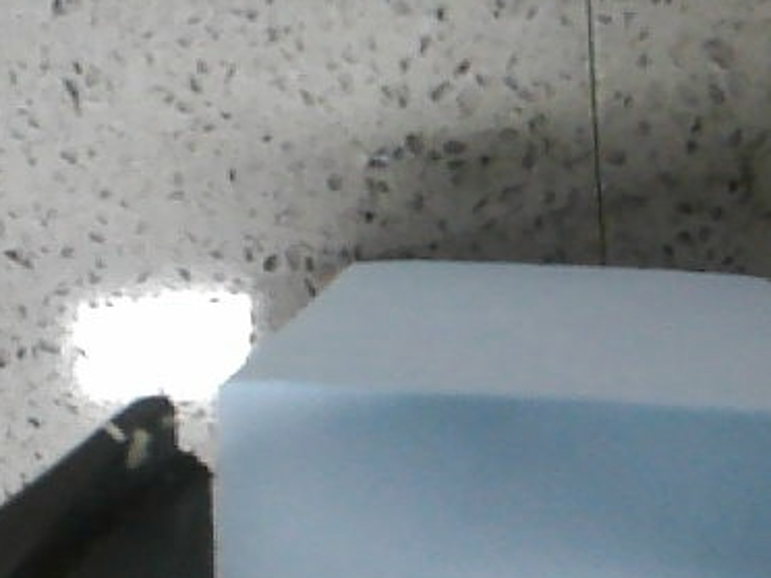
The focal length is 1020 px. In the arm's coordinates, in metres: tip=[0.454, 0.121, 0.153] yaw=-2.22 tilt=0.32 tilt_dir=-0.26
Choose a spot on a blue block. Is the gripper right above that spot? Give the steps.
Blue block: at (515, 485)
Spot straight below the gripper: (509, 463)
Offset right in the picture ≈ 0.004 m
Offset up in the picture ≈ 0.007 m (as if seen from straight overhead; perspective puts the point's pixel below the landing spot)
Picture right, in the arm's axes = (cos(yaw), sin(yaw)) = (cos(-2.22), sin(-2.22)) = (-0.605, -0.797)
Picture up, in the arm's axes = (-sin(yaw), cos(yaw)) = (0.797, -0.605)
Move = offset right × picture right + offset up × picture up = 0.004 × (-0.605, -0.797) + 0.007 × (0.797, -0.605) = (0.003, -0.007) m
Target = tip + move = (0.454, 0.121) + (0.003, -0.007) = (0.457, 0.114) m
Distance to move = √(0.003² + (-0.007)²) = 0.008 m
Lined up (within 0.02 m)? 0.008 < 0.02, so yes
